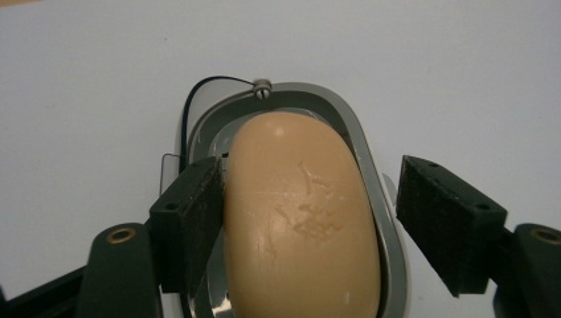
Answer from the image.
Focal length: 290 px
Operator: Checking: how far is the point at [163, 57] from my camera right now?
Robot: ~22.5 cm
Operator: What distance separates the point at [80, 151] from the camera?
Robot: ~18.1 cm
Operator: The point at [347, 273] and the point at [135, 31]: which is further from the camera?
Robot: the point at [135, 31]
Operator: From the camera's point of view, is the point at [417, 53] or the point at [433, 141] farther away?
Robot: the point at [417, 53]
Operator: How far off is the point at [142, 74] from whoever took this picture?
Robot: ~21.5 cm
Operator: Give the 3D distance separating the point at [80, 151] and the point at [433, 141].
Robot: ~22.9 cm
